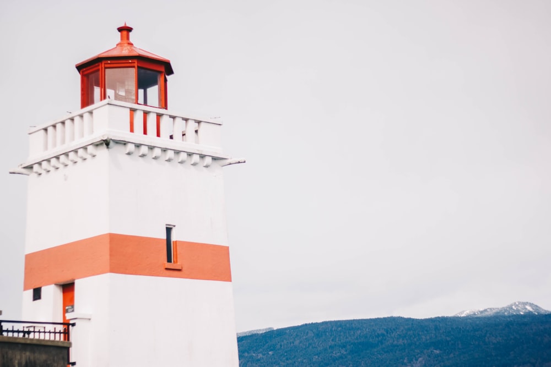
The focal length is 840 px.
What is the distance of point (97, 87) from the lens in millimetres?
23375

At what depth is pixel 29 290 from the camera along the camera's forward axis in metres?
23.1

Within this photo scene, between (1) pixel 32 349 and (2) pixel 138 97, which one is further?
(2) pixel 138 97

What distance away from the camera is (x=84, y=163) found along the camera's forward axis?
73.0 ft

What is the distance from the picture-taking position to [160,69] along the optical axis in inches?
926

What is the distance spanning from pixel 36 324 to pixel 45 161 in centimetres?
444

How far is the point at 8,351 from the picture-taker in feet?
61.6

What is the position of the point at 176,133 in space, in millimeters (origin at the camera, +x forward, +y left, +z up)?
(23375, 2742, 1375)

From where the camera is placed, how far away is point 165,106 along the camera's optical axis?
2367 cm

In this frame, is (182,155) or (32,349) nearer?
(32,349)

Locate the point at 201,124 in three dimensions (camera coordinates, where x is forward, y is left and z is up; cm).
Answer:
(2411, 212, 169)

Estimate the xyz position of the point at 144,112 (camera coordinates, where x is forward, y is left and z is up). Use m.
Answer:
(22.84, 3.56, 1.93)

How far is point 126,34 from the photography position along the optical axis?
23.7 m

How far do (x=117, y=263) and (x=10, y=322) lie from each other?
9.66 feet

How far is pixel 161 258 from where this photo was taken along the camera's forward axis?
22344mm

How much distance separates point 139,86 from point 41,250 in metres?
5.26

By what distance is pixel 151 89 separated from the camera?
23703 millimetres

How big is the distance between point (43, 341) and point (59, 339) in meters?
1.39

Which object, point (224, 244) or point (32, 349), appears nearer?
point (32, 349)

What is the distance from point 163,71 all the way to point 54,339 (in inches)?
310

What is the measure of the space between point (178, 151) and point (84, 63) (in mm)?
3558
